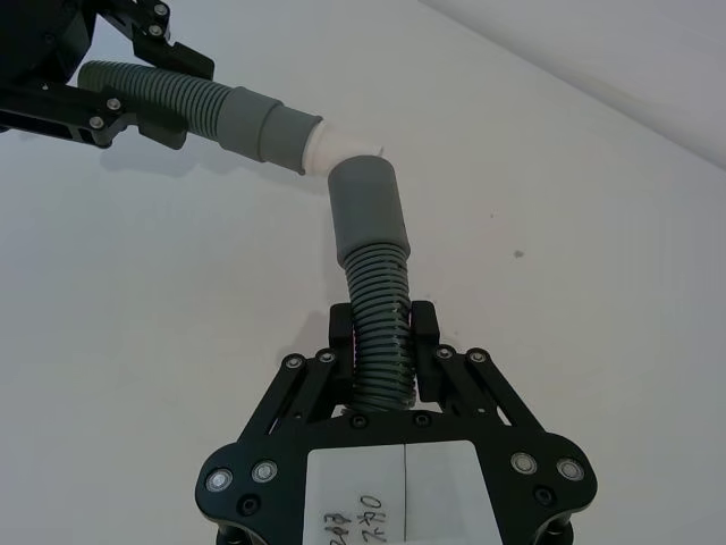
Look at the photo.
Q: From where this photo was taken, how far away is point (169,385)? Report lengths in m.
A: Estimated at 0.196 m.
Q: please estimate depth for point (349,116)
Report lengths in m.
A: Roughly 0.267 m.
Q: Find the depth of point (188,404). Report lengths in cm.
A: It's about 19.3 cm away.
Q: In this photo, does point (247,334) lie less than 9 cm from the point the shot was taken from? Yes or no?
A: No
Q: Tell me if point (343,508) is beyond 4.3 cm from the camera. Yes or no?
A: Yes
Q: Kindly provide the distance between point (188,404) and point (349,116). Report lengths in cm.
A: approx 18.1 cm
